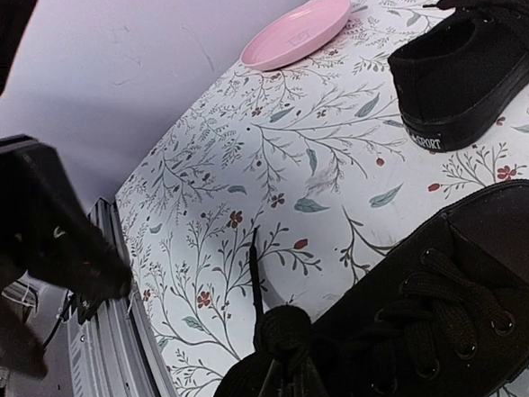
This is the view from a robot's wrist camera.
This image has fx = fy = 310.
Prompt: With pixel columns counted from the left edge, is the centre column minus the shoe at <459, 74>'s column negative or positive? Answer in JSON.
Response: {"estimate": "negative"}

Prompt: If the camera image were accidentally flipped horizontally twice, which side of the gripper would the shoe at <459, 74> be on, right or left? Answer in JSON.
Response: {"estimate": "right"}

